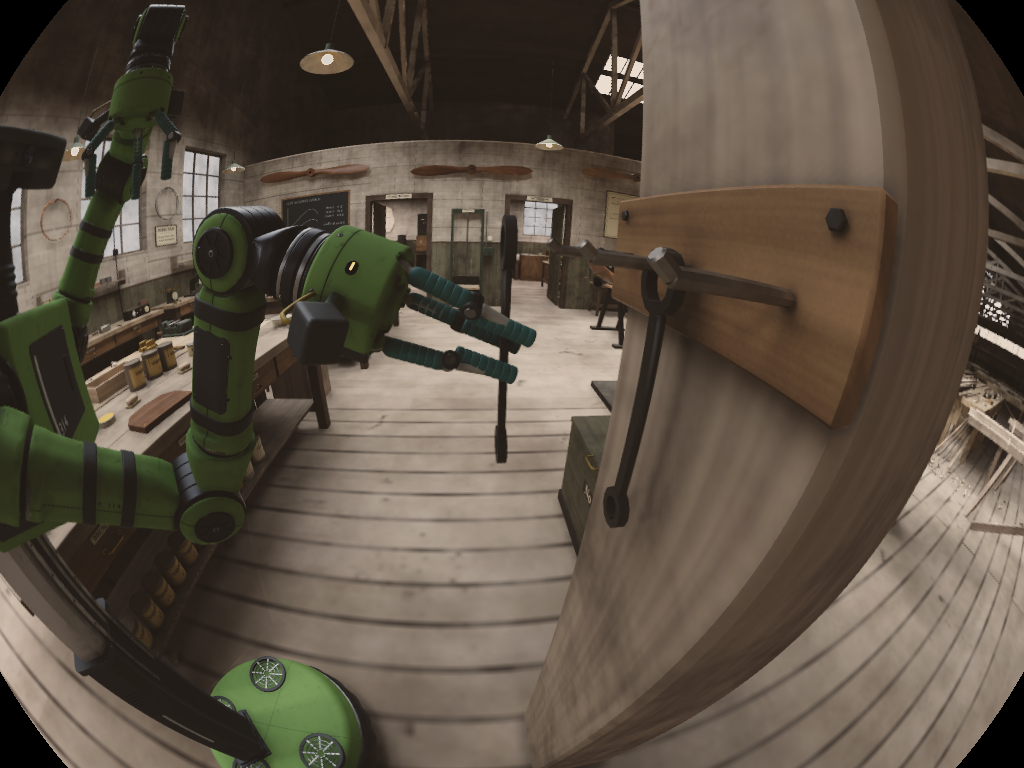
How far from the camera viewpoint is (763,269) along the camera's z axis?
0.12 metres

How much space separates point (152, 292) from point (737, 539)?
6496 millimetres

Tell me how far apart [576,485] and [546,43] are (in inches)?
424.95

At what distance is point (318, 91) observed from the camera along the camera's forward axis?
22.983 ft

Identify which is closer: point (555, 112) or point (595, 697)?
point (595, 697)

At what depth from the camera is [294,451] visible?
2.16 metres

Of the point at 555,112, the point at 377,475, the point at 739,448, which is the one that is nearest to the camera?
the point at 739,448

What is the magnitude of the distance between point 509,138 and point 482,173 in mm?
5545

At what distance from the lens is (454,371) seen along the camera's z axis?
144.49 inches

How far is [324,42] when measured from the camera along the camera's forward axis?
532.9cm

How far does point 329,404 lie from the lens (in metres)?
2.83

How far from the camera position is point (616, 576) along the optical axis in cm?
31.1

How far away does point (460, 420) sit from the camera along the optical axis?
2741mm

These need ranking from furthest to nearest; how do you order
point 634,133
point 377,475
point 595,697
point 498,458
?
1. point 634,133
2. point 377,475
3. point 595,697
4. point 498,458

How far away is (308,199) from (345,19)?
5587 mm

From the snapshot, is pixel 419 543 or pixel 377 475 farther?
pixel 377 475

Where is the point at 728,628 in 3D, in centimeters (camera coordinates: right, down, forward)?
(13.3, 15.0, 15.2)

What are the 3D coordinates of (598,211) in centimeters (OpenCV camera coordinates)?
(173.1, -345.3, 637.1)

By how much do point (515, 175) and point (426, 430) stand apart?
18.092 ft

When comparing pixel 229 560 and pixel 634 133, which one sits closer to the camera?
pixel 229 560

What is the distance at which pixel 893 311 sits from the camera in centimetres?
7.5

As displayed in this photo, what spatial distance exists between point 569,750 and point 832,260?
0.74m

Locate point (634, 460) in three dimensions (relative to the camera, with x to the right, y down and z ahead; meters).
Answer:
(0.082, 0.051, 0.225)
